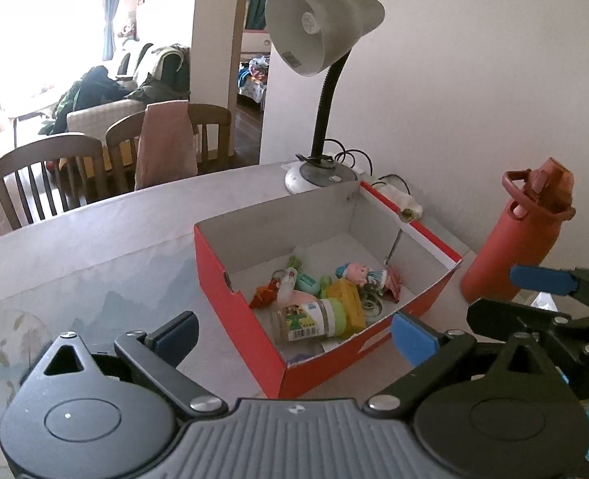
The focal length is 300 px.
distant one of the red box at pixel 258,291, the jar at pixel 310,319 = red box
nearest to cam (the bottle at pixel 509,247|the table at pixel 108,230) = bottle
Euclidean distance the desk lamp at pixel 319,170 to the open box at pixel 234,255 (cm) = 31.3
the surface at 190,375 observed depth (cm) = 30.3
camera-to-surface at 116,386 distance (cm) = 5.9
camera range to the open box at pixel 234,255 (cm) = 40.4
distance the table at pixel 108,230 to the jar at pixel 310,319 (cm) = 38.0
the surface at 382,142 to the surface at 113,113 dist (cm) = 151.0
